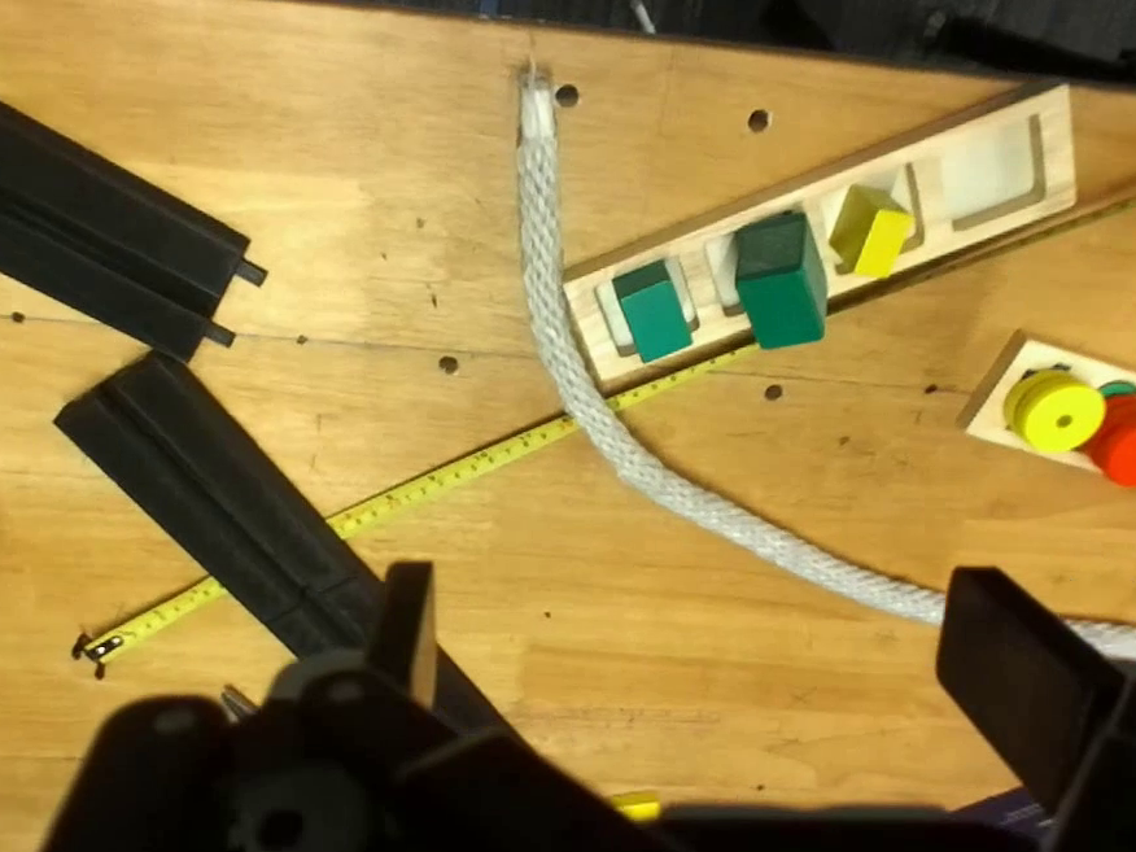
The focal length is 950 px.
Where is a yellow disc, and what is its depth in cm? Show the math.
Position in the image: (1056, 413)
Edges: (1013, 386), (1093, 436)
Apparent size = √((1093 - 1013)² + (436 - 386)²) = 94 px
True size ≈ 4.5 cm
Distance = focal length × true size / apparent size = 950 × 4.5 / 94 = 45.5 cm
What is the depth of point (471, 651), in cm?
55.7
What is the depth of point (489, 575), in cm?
52.4
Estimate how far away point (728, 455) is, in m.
0.484
